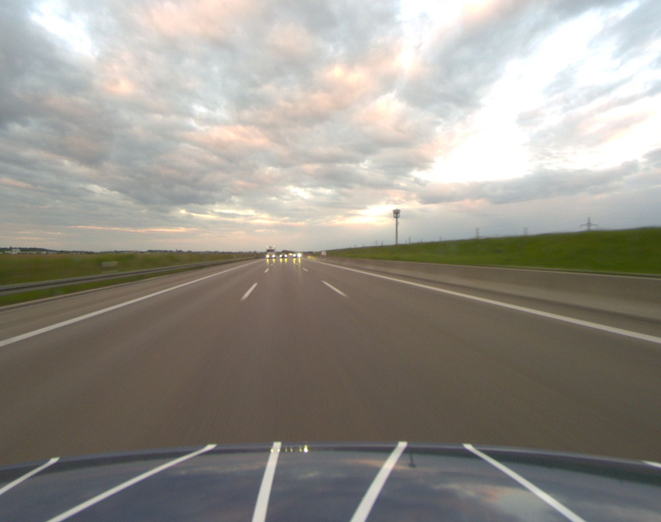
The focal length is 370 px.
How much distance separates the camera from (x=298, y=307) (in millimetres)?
11175

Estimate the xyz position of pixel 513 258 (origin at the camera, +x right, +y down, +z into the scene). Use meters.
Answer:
(22.01, -0.29, 49.83)

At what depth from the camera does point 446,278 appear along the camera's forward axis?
1684cm

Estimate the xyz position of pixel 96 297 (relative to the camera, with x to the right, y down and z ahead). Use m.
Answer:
(-9.86, 1.52, 14.29)

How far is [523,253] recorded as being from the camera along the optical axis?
4925 centimetres

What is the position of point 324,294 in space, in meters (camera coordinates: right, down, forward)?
(-0.37, 1.27, 14.44)

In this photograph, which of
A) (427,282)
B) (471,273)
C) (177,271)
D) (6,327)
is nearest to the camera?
(6,327)

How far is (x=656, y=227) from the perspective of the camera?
37822mm

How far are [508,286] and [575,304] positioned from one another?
278cm

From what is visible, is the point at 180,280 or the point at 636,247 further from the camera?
the point at 636,247

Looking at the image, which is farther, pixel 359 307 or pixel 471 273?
pixel 471 273

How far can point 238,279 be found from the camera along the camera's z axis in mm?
23294

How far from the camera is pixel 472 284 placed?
14.6m

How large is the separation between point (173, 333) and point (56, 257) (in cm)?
1628

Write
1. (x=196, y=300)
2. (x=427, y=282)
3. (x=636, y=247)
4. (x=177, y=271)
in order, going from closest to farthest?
(x=196, y=300)
(x=427, y=282)
(x=177, y=271)
(x=636, y=247)

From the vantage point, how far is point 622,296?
8.72 meters

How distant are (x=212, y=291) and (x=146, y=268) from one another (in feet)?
44.3

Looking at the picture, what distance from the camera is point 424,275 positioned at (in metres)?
19.2

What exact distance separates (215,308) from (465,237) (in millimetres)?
69430

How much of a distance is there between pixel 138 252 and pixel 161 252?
25.9 ft

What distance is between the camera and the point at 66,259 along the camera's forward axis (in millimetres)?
19594

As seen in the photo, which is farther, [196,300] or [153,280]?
[153,280]

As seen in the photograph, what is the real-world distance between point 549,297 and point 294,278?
14.7 m
